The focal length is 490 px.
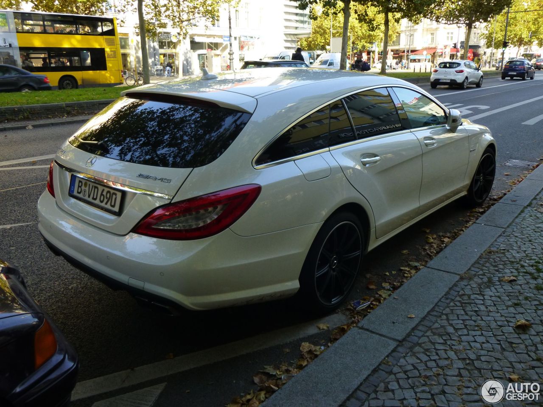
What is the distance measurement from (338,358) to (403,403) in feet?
1.56

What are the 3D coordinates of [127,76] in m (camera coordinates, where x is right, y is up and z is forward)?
(-9.18, 8.09, 31.62)

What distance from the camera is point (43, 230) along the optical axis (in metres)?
3.29

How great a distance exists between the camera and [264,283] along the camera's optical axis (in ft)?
9.28

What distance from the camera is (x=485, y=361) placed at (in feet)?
9.05

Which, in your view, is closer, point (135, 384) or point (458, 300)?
point (135, 384)

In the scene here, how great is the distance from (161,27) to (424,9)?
18.6 meters

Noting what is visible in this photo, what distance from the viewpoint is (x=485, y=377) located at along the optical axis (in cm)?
262

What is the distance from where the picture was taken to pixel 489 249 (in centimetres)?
434

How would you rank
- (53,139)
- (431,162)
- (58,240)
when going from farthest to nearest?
(53,139) → (431,162) → (58,240)

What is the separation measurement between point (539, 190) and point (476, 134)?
5.34 feet

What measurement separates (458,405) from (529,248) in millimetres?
2425

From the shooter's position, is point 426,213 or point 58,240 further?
point 426,213

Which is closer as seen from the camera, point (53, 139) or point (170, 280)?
point (170, 280)

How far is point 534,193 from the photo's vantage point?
6031mm

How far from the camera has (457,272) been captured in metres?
3.88

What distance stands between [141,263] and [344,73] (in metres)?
2.36

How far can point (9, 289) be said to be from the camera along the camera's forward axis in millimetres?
2096

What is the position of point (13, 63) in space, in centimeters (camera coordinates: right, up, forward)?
(-1239, 674, 2380)

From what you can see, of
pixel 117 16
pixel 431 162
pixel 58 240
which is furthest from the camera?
pixel 117 16

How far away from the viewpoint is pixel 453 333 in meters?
3.03

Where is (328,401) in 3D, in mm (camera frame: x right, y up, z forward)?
(285, -988, 2471)

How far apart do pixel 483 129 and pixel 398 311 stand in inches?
119
